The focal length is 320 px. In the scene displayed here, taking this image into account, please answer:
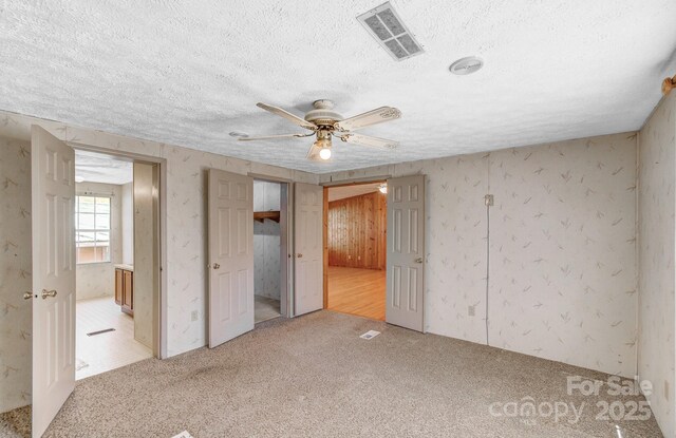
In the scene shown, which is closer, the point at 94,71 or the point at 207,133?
the point at 94,71

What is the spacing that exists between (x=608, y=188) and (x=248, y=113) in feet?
11.1

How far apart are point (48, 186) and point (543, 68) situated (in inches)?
130

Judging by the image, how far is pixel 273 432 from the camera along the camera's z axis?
2176 mm

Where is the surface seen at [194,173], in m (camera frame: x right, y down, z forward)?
(-1.65, -0.52, 3.65)

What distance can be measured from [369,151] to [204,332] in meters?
2.87

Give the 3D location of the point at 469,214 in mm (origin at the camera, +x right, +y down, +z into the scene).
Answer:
(1619, -52, 3896)

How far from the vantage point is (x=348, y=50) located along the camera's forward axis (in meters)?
1.54

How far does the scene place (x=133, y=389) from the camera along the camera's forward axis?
272 centimetres

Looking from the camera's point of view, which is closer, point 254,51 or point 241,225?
point 254,51

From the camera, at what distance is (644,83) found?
1908 millimetres

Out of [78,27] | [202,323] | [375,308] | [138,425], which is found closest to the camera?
[78,27]

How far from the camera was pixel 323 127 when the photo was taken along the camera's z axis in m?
2.18

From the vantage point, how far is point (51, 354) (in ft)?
7.59

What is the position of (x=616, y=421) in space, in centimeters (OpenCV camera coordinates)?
(205, 149, 233)

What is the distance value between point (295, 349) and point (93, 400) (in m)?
1.81

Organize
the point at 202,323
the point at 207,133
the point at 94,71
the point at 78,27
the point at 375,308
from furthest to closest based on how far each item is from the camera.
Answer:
the point at 375,308
the point at 202,323
the point at 207,133
the point at 94,71
the point at 78,27

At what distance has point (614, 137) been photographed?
9.89 ft

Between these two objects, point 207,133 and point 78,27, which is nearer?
point 78,27

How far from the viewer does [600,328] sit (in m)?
3.07

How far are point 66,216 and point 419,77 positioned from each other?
2927mm

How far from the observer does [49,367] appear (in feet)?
7.48

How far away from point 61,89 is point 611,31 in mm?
3042
